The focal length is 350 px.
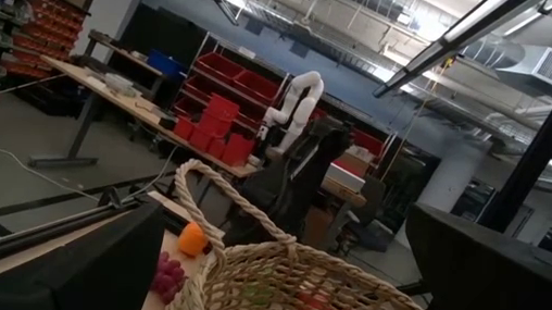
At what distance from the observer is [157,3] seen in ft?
17.111

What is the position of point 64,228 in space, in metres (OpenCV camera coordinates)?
(-0.389, 0.136, 0.622)

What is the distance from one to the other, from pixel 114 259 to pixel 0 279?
0.021 metres

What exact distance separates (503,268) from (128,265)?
8.2cm

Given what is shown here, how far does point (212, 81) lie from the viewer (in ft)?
15.084

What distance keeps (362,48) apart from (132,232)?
17.094ft

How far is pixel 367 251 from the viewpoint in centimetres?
434.1

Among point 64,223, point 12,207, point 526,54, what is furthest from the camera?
point 526,54

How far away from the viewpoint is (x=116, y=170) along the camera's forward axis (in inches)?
141.41

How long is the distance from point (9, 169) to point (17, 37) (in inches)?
95.83

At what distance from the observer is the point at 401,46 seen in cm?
452.9

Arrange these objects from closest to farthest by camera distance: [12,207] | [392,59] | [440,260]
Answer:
1. [440,260]
2. [12,207]
3. [392,59]

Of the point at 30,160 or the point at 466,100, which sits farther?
the point at 466,100

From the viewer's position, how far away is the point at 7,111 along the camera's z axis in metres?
3.549

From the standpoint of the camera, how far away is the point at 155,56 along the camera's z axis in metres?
4.669

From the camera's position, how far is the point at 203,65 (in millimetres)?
4636

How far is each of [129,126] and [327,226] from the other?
371.2 centimetres

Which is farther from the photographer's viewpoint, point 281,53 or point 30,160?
point 281,53

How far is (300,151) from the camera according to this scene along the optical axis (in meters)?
0.663

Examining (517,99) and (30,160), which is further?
(517,99)

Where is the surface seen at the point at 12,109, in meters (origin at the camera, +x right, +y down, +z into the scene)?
(-2.884, -0.501, 3.682)

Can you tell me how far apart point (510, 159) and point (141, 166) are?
501.0 cm

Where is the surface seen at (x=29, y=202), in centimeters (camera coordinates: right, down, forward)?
(-168.3, 32.6, 229.8)
